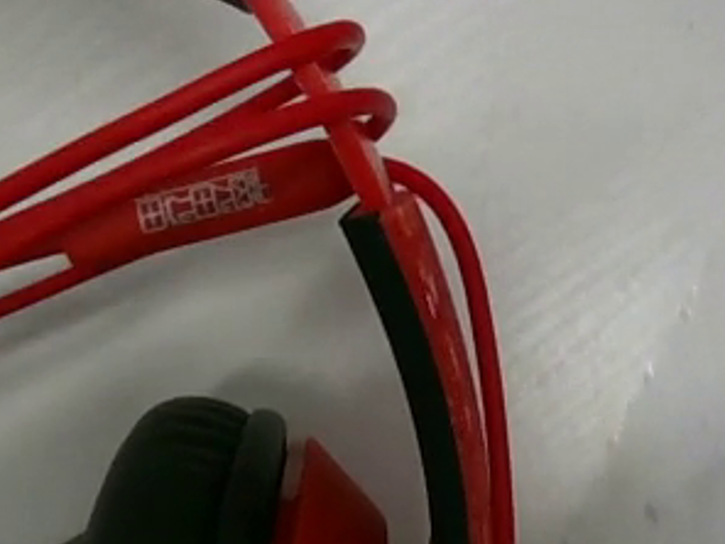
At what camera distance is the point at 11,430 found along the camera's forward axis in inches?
7.24

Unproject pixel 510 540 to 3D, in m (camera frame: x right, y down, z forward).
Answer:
(0.027, 0.049, 0.171)

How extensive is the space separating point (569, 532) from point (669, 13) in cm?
10.1

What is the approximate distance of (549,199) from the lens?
0.182 m

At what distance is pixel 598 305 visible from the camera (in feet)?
0.589

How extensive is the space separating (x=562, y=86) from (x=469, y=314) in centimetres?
4.7

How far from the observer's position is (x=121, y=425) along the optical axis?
183 millimetres

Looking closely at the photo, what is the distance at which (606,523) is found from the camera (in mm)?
175

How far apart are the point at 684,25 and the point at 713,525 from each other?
0.096m

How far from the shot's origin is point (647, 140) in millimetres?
183

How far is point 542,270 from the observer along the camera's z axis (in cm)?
18.1

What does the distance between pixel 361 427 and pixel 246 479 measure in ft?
0.199

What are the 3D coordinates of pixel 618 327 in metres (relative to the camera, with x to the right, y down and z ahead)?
(0.048, 0.010, 0.179)

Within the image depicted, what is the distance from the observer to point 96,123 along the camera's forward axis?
0.623 ft

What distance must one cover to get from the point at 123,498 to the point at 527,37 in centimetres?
11.7

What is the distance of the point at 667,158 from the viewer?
0.182 m

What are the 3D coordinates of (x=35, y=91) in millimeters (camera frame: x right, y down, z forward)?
(-60, -33, 191)

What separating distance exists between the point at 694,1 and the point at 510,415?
0.087 meters
